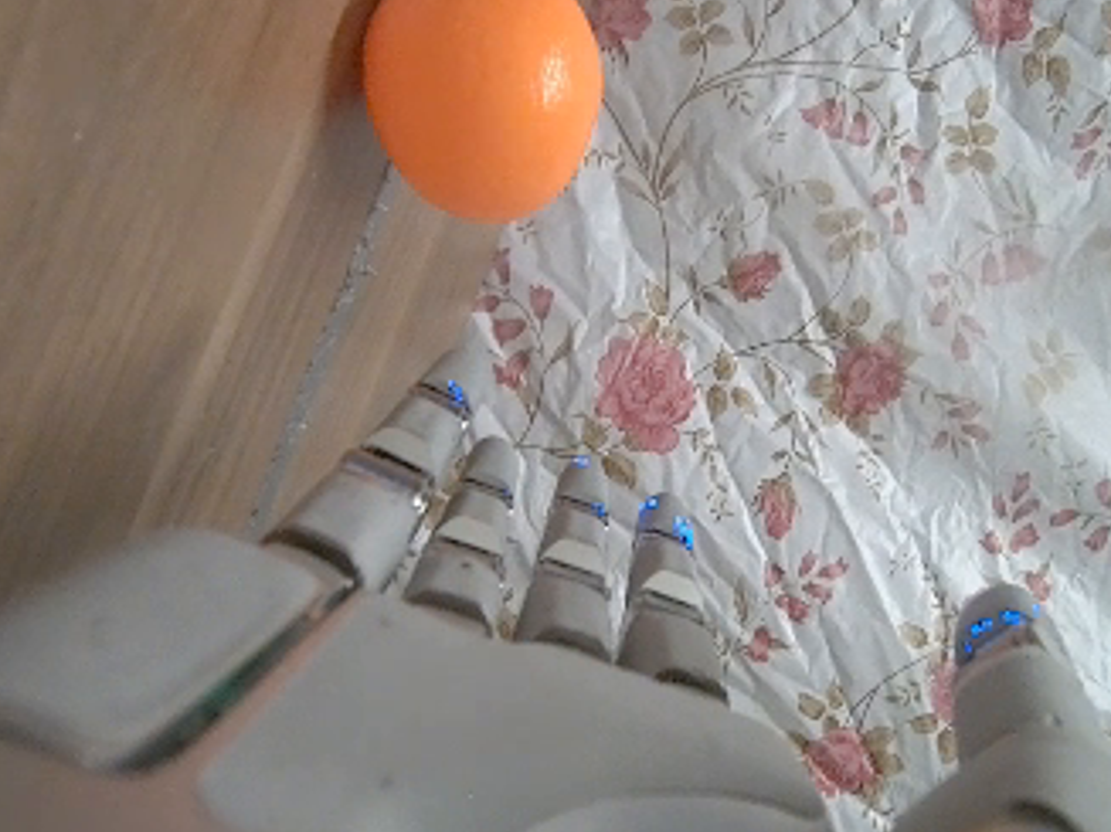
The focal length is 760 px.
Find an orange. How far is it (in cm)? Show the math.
Position in the image: (487, 76)
Opposite edges: (379, 138), (591, 31)
Size in pixels = √((591 − 379)² + (138 − 31)²) = 237 px
Physical size ≈ 7.1 cm
Distance from the camera = focal length × physical size / size in pixels = 760 × 7.1 / 237 = 22.8 cm
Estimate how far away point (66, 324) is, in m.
0.153
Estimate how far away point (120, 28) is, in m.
0.138
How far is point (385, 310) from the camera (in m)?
0.349
